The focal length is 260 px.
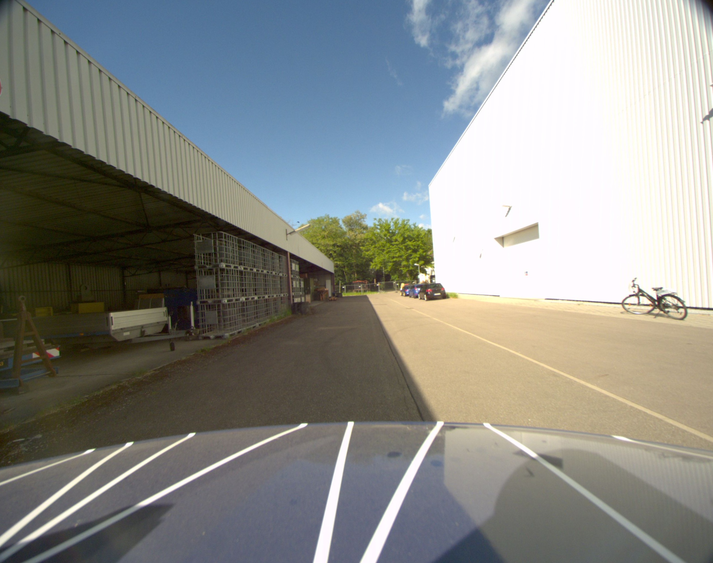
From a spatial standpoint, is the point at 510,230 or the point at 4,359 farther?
the point at 510,230

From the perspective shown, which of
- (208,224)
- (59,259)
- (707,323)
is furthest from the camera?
(59,259)

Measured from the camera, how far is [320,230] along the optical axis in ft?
185

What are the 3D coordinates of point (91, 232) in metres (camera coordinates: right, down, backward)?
(-12.29, -2.26, -12.11)

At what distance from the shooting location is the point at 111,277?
64.1 ft

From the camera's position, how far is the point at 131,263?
772 inches

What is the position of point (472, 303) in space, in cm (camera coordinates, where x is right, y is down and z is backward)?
(782, 148, -1801)

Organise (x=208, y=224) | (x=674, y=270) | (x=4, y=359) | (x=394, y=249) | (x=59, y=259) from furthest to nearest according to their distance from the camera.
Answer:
(x=394, y=249) → (x=59, y=259) → (x=208, y=224) → (x=674, y=270) → (x=4, y=359)

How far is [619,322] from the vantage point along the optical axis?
8.27 metres

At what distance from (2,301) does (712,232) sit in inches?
1018

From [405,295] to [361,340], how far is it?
83.7ft

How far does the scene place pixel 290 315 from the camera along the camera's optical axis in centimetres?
1501

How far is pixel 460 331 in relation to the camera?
9049mm

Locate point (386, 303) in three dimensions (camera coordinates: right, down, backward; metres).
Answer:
(2.76, 2.05, -24.78)

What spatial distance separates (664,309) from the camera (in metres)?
7.51

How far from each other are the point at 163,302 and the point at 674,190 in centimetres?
1816

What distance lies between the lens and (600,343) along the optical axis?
6.30 meters

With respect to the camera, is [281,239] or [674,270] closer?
[674,270]

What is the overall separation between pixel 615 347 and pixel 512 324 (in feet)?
11.9

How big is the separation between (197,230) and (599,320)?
646 inches

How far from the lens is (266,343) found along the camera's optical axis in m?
8.30

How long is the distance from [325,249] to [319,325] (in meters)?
44.8

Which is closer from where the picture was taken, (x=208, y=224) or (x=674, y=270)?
(x=674, y=270)
